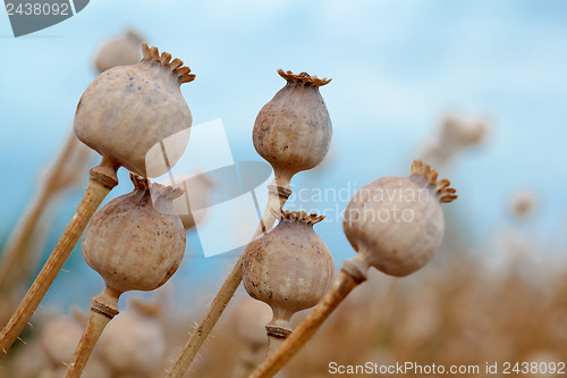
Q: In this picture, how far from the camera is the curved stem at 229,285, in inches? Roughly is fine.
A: Roughly 15 in.
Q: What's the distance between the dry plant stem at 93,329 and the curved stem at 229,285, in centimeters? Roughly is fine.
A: Roughly 6 cm.
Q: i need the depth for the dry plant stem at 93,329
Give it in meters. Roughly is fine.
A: Roughly 0.35 m.
